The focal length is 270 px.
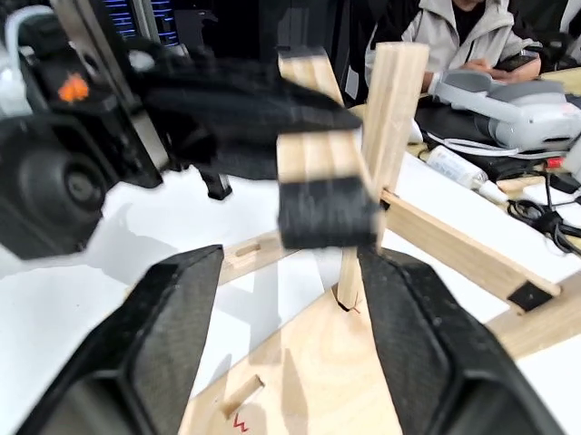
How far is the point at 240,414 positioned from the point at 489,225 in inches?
16.03

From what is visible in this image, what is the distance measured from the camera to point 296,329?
25.5 centimetres

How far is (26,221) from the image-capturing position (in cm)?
8.3

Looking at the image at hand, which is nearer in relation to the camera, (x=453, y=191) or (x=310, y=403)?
(x=310, y=403)

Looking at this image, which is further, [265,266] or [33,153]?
[265,266]

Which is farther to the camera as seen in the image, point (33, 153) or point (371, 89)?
point (371, 89)

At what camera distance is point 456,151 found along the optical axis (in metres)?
0.505

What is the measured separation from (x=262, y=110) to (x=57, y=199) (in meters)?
0.071

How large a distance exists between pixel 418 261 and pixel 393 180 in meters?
0.152

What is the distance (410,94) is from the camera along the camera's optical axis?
0.177 metres

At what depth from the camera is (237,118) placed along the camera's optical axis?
0.098 m

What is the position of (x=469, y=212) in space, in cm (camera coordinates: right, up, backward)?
(27.2, 3.2, -41.9)

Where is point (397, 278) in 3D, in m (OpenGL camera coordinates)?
(0.028, -0.012, -0.073)

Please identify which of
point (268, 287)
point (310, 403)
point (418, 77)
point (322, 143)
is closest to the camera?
point (322, 143)

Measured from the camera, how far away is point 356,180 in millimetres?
86

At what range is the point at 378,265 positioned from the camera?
8.6 cm

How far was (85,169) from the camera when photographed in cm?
9.5

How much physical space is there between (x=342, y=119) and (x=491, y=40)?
1.232m

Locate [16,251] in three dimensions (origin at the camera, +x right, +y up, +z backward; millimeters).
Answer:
(-94, -6, -94)

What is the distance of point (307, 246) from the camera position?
8.5cm

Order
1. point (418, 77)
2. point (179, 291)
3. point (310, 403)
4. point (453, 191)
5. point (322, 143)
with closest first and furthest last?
point (179, 291) < point (322, 143) < point (418, 77) < point (310, 403) < point (453, 191)

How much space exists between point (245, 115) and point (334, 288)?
0.222 m

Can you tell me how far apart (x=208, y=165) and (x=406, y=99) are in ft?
0.445
